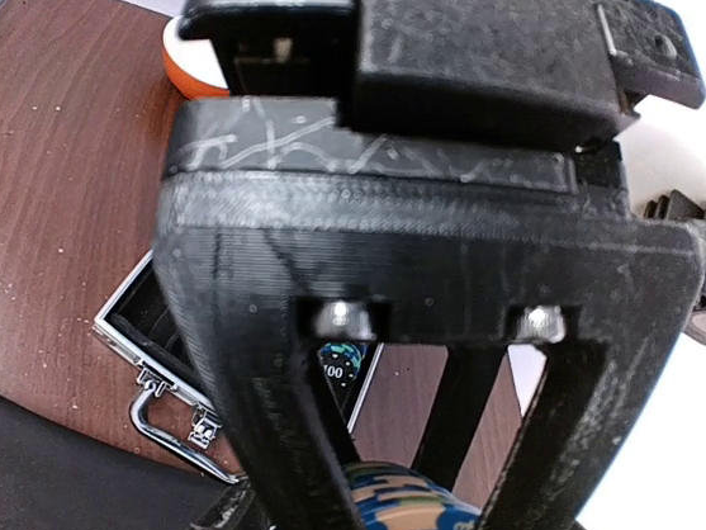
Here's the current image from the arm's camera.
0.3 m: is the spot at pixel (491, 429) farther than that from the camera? Yes.
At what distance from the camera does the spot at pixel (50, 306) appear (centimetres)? 25.4 cm.
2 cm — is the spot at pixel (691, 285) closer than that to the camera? No.
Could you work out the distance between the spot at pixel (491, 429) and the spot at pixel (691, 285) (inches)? 19.1 in.
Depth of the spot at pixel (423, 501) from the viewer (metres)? 0.063 m.
